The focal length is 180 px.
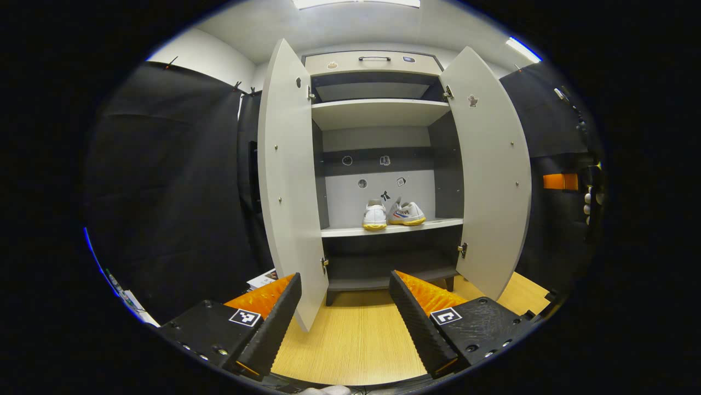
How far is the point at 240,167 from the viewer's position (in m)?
0.894

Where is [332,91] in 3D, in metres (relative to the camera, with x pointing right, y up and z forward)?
(-0.067, 0.486, 0.571)

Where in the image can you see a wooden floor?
(356, 339)

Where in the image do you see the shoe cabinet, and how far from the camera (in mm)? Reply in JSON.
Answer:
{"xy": [378, 112], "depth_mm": 525}

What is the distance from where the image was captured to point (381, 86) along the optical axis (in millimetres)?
548

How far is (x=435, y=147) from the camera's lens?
634 millimetres

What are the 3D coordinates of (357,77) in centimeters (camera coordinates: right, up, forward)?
(2.9, 47.9, 46.7)

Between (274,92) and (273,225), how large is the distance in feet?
0.827

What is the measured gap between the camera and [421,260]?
0.644 meters

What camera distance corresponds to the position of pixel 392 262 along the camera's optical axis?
2.192 feet

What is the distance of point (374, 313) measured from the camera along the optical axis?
1.747 ft

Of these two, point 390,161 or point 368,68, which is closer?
point 368,68

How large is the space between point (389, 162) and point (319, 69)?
1.668 feet

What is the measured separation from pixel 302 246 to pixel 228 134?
3.012 ft

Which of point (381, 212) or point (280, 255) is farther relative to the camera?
point (381, 212)

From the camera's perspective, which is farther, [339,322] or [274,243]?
[339,322]

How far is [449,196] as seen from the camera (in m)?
0.581

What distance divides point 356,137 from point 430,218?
536 millimetres

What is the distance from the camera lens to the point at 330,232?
1.689 ft
